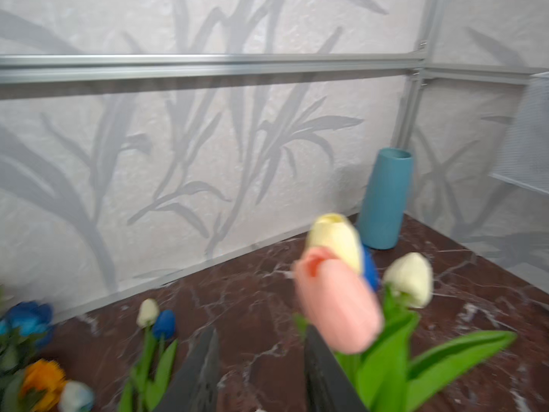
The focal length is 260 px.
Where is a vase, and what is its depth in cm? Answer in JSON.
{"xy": [384, 201], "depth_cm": 57.0}
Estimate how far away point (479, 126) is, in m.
0.611
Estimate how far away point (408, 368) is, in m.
0.172
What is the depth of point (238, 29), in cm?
45.5
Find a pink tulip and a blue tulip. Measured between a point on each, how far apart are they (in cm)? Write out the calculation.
Pink tulip: at (341, 306), depth ≈ 11.5 cm
Blue tulip: at (163, 329), depth ≈ 42.3 cm
Gap across the image ≈ 25.4 cm
Depth gap = 42.3 - 11.5 = 30.8 cm
Total distance = √(gap across the image² + depth gap²) = √(25.4² + 30.8²) = 39.9 cm
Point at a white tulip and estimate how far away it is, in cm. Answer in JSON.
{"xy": [410, 279], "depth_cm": 21.4}
